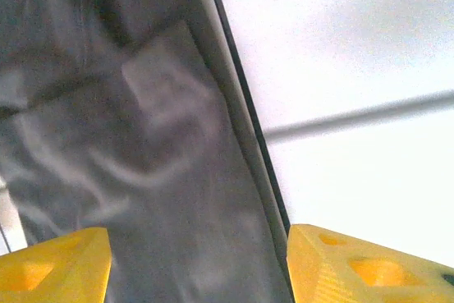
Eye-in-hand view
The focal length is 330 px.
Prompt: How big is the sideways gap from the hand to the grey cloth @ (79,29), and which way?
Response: Probably 7.2 cm left.

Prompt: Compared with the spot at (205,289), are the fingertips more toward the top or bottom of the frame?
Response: The fingertips are closer to the top edge than the spot at (205,289).

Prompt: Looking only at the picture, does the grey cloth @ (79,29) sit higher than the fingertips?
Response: Yes.

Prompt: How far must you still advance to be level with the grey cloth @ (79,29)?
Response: 13.6 cm from the fingertips.

